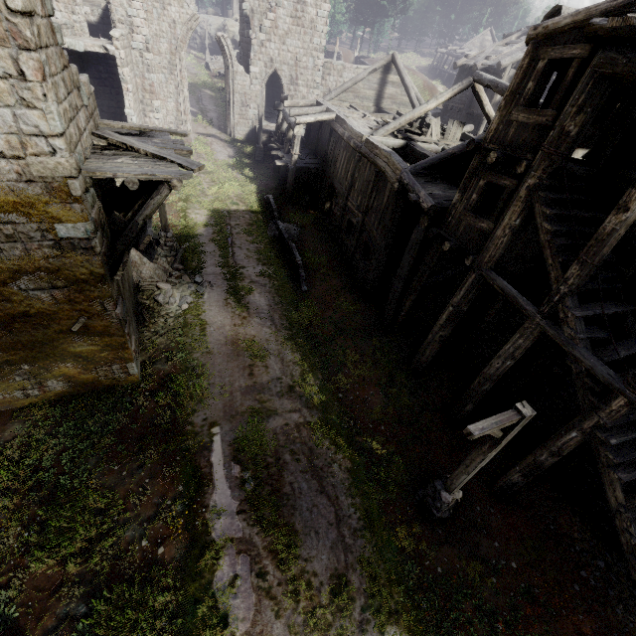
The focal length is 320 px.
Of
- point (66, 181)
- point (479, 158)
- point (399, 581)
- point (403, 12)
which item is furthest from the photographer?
point (403, 12)

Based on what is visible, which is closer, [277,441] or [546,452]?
[546,452]

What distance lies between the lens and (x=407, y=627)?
7090mm

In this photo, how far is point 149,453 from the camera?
8992mm

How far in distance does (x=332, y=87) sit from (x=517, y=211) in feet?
91.6

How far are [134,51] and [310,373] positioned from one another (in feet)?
87.6

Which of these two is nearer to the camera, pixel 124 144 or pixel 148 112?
pixel 124 144

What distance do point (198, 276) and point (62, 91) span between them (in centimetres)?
862

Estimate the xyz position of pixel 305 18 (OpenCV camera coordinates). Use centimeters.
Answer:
(-96, -2319, 2461)

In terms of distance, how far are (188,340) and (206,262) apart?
4915mm

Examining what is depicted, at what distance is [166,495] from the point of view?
8.34 m

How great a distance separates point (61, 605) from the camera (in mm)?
6738

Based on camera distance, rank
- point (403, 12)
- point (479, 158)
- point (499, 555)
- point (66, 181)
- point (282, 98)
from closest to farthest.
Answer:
point (66, 181), point (499, 555), point (479, 158), point (282, 98), point (403, 12)

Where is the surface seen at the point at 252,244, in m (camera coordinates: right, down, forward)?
(-3.52, -3.95, 17.20)

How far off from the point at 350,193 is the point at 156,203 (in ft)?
37.9

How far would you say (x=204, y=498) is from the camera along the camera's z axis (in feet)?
27.3

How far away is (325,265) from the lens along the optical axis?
1727 cm

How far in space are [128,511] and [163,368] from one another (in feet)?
14.4

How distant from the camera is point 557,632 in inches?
294

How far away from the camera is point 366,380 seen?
12.2 metres

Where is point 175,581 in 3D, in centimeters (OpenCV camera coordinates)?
(-325, 602, 725)

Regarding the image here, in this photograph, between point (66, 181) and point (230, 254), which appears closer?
point (66, 181)

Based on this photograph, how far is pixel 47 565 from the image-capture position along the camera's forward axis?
284 inches
